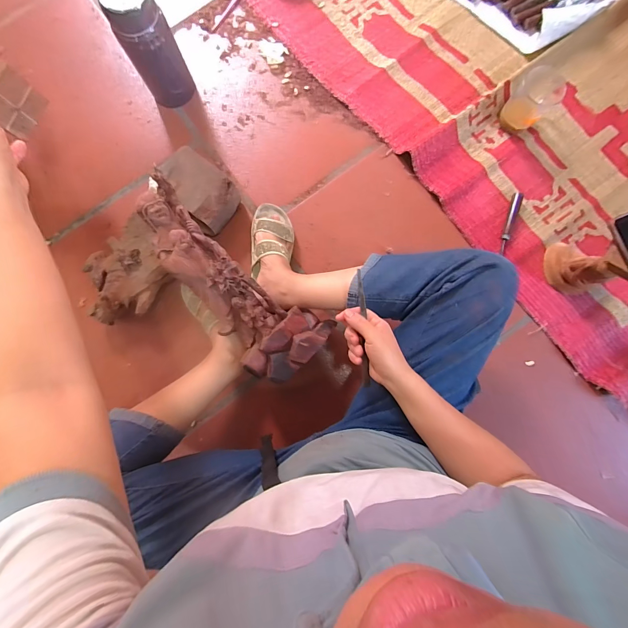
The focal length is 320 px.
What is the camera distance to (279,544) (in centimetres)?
25.0

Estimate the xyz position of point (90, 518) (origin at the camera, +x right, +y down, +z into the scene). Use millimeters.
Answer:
(-139, 127, 201)

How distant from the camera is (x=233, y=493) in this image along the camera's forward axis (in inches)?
18.42

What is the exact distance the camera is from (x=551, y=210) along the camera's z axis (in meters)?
0.72

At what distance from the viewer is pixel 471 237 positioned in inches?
28.14

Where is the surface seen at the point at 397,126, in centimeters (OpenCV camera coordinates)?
(19.3, -43.3, 74.6)

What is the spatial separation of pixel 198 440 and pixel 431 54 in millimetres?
1020

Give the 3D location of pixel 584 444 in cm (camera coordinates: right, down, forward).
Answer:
(56.0, 27.0, 67.0)

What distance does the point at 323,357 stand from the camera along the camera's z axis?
0.71m

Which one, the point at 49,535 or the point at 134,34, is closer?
the point at 49,535

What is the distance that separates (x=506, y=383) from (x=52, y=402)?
2.549ft

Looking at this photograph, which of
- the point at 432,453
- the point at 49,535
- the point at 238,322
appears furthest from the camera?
the point at 238,322

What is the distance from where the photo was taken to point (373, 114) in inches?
29.06

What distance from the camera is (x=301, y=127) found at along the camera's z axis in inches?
29.45

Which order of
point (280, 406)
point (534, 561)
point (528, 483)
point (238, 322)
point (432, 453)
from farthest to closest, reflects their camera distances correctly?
point (280, 406) → point (238, 322) → point (432, 453) → point (528, 483) → point (534, 561)

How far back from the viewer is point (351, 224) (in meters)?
0.73

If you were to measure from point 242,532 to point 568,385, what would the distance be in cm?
72.7

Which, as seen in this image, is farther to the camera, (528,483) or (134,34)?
(134,34)

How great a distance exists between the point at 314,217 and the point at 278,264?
0.18 metres

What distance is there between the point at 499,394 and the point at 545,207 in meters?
0.43

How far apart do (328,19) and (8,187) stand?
31.41 inches

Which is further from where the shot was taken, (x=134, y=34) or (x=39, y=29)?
(x=39, y=29)

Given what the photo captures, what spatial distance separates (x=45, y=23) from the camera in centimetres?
75.9
